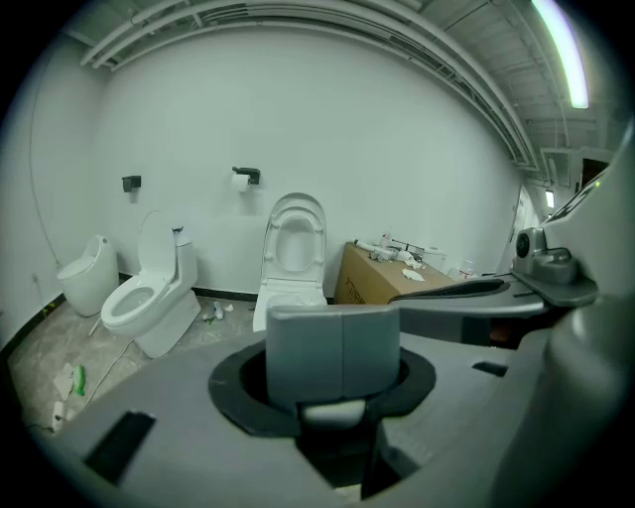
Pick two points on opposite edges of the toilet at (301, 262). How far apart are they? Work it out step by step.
Actual size ≈ 37.3 cm
Edges: (262, 262), (324, 262)
Size in pixels = 324 − 262 = 62 px
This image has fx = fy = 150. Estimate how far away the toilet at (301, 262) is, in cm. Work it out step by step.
Depth = focal length × actual size / size in pixels = 150 × 37.3 / 62 = 90.2 cm
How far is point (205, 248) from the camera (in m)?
1.069
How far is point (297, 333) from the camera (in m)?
0.061
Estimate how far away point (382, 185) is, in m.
1.088
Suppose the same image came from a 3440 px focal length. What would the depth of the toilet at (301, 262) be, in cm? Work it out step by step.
Depth = focal length × actual size / size in pixels = 3440 × 37.3 / 62 = 2069.5 cm
